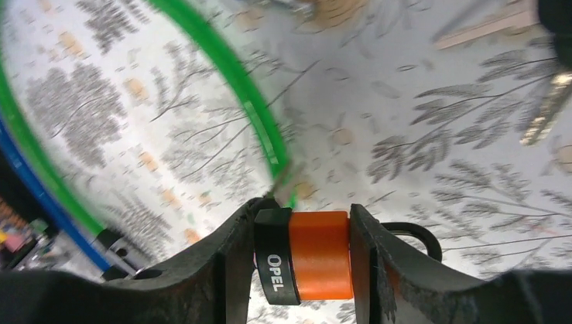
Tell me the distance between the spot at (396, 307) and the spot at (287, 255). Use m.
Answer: Best guess: 0.078 m.
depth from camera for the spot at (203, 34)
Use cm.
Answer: Roughly 17.8 cm from the viewpoint.
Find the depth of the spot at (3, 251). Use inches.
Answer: 20.2 in, roughly.
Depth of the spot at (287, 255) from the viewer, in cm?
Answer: That's 14.3 cm.
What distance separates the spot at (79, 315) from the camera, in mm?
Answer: About 38 mm from the camera.
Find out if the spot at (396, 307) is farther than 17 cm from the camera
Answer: no
